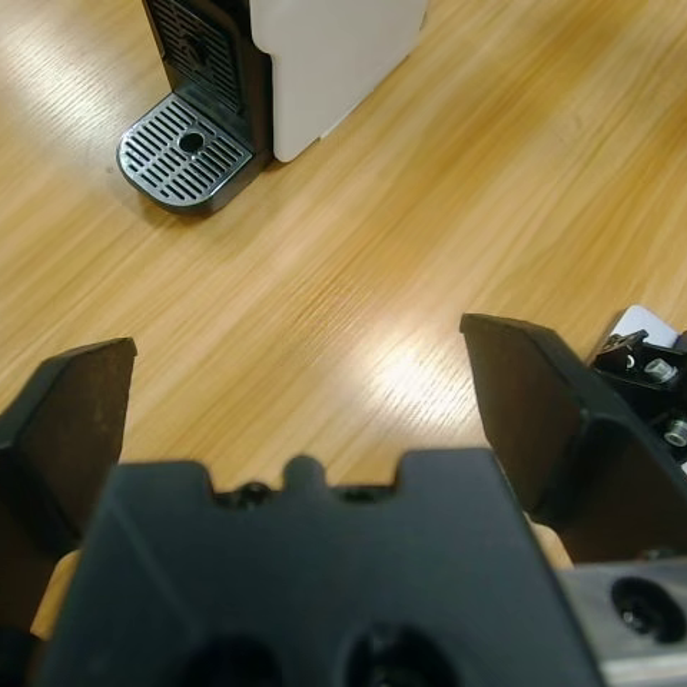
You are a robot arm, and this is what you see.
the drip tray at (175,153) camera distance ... 0.31 metres
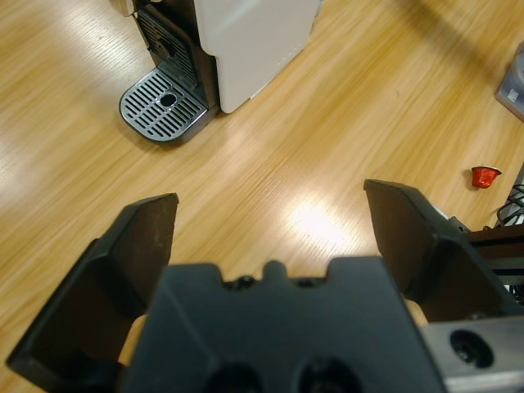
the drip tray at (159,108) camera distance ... 0.28 metres
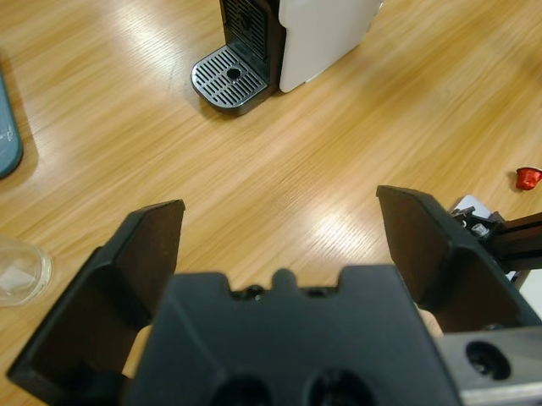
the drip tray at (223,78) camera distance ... 0.32 metres
